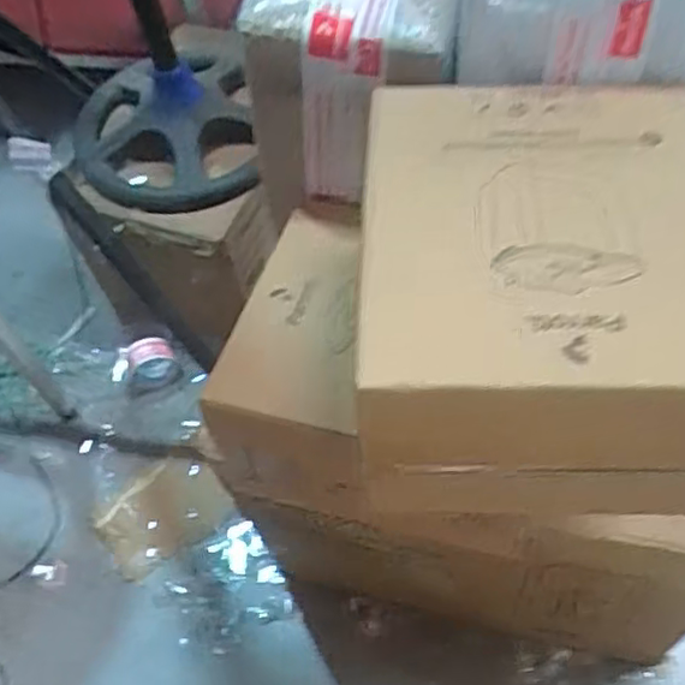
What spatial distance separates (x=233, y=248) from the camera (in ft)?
4.611

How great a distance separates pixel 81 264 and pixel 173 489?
544mm

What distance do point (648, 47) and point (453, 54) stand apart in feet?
0.522

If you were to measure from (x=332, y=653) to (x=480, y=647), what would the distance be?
22.9 cm

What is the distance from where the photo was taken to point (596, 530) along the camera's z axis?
0.711 metres

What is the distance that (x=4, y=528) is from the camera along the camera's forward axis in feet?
4.372

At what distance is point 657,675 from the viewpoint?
1036mm

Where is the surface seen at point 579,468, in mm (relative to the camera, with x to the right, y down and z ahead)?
(160, 85, 491)

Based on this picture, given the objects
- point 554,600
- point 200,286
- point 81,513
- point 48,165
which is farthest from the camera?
point 200,286

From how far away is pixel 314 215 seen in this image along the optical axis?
0.810 m

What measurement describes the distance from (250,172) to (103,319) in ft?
1.575

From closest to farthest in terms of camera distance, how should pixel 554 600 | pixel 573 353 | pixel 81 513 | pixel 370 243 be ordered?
1. pixel 573 353
2. pixel 370 243
3. pixel 554 600
4. pixel 81 513

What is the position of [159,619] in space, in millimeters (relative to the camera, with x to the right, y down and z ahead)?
(-298, 452, 1196)

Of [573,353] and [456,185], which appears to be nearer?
[573,353]

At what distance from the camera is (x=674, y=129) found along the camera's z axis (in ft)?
1.852

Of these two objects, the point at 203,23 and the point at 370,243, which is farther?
the point at 203,23

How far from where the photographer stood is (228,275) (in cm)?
147.9

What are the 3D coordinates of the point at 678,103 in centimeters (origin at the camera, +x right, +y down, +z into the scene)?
(25.2, -17.6, 57.1)

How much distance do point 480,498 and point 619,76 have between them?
1.222 feet

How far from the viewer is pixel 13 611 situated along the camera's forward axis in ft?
4.078

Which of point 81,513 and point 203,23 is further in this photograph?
point 203,23

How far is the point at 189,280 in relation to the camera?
151.0 cm

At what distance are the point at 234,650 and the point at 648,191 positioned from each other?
940 millimetres
